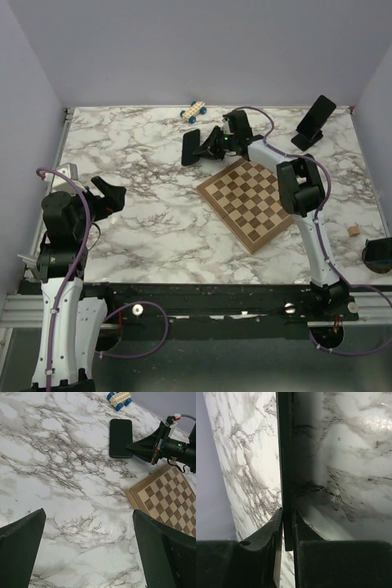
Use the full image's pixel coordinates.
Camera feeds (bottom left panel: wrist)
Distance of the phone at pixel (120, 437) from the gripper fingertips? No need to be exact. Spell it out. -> seventeen inches
